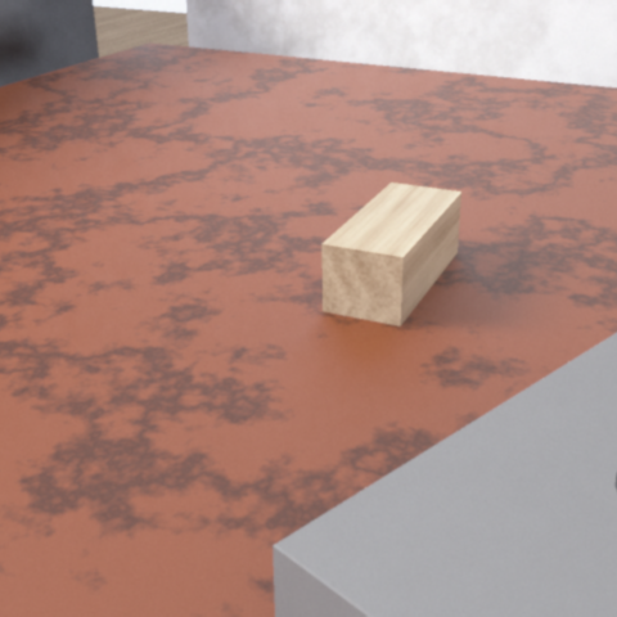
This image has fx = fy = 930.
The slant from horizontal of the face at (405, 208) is 0°.
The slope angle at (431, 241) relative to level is 90°.
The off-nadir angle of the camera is 64°.
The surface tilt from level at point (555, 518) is 0°.
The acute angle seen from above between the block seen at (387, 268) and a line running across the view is 66°.
